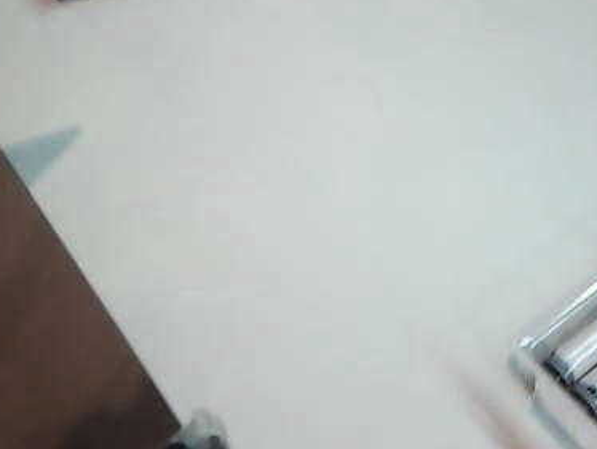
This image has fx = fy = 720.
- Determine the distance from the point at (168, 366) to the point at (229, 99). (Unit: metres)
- Roughly 0.179 m.
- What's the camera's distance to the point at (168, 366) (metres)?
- 0.383 m, roughly.
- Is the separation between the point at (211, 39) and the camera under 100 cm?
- Yes
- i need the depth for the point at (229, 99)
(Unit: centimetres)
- It's roughly 46.9 cm from the lens.
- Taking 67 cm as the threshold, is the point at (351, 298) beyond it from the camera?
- No
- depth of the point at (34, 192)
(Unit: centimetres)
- Roughly 45.1 cm from the viewpoint.
